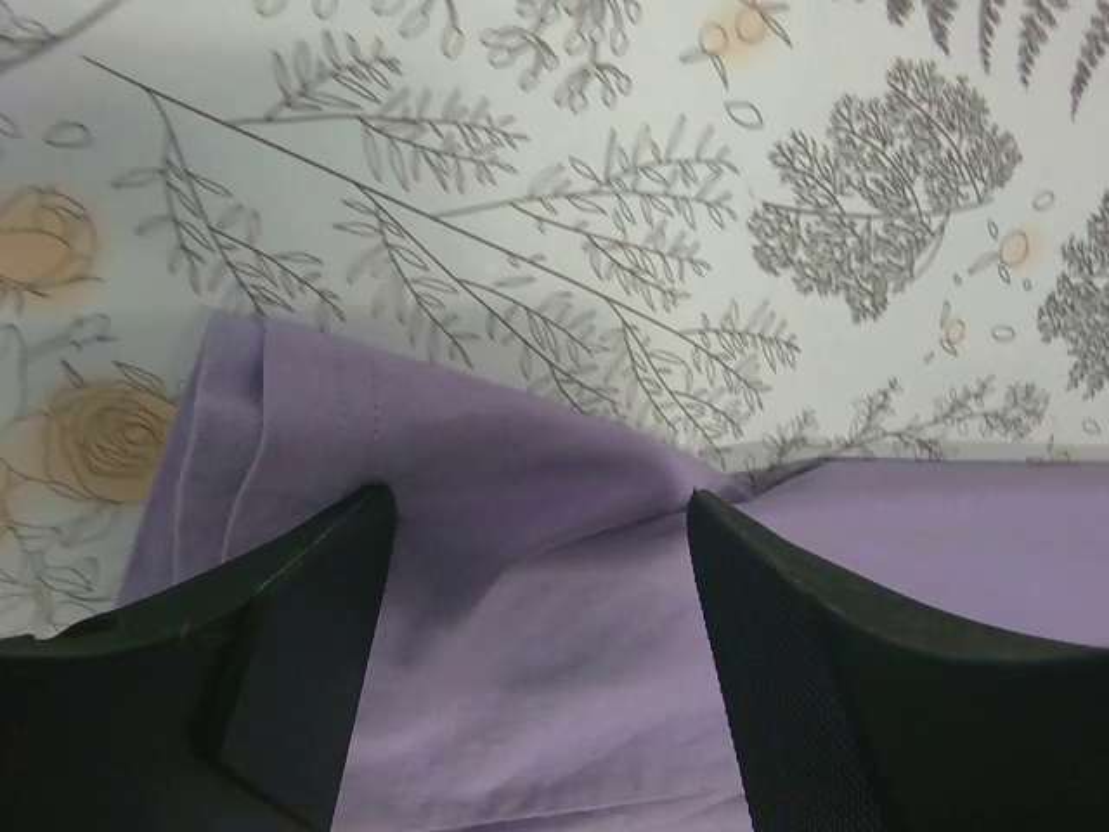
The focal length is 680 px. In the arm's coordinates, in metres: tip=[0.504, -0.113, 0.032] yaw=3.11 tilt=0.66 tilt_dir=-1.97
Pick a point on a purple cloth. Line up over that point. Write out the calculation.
Purple cloth: pixel (541, 697)
Going straight down, the gripper lands at: (525, 491)
Error right in the picture ≈ 0.005 m
Error up in the picture ≈ -0.060 m
Picture right, in the arm's axes = (cos(yaw), sin(yaw)) = (cos(3.11), sin(3.11)) = (-1.000, 0.032)
Picture up, in the arm's axes = (-sin(yaw), cos(yaw)) = (-0.032, -1.000)
Move = error right × picture right + error up × picture up = 0.005 × (-1.000, 0.032) + (-0.060) × (-0.032, -1.000) = (-0.003, 0.060) m
Target = tip + move = (0.504, -0.113) + (-0.003, 0.060) = (0.501, -0.053) m
Distance to move = √((-0.003)² + 0.060²) = 0.060 m
Lined up to begin with (within 0.02 m)? 0.060 ≥ 0.02, so no
